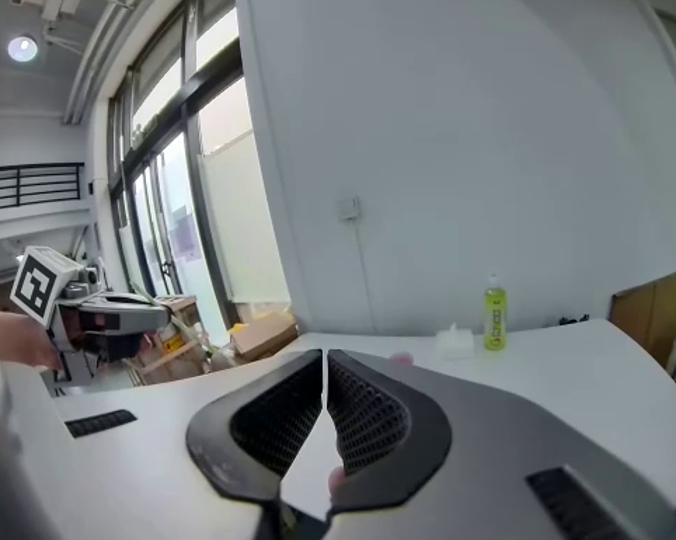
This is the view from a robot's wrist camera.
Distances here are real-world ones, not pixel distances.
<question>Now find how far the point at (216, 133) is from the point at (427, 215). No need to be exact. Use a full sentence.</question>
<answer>The estimated distance from the point at (216, 133) to the point at (427, 215) is 1.55 m.</answer>
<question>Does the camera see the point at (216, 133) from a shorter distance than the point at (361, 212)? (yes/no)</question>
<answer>No</answer>
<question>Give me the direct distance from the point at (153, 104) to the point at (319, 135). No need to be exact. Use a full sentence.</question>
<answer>The point at (153, 104) and the point at (319, 135) sit about 2.20 m from each other.</answer>
